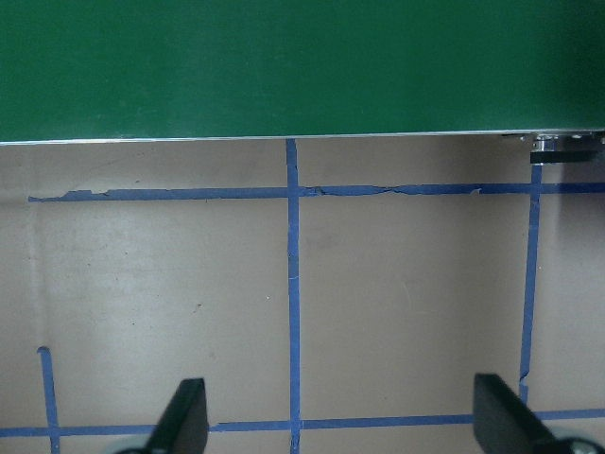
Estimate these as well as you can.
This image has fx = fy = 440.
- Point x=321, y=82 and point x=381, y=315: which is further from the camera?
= point x=381, y=315
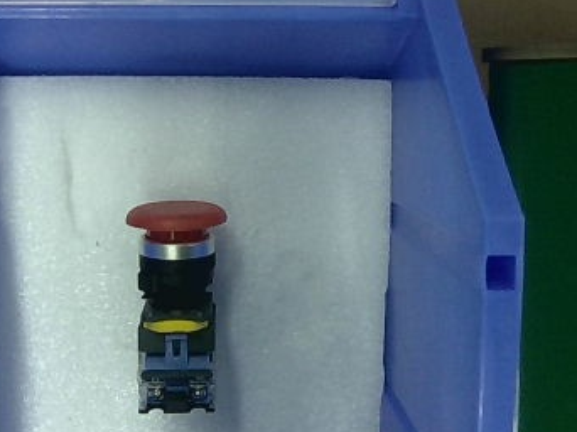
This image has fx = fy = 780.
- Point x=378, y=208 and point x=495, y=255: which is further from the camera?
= point x=378, y=208
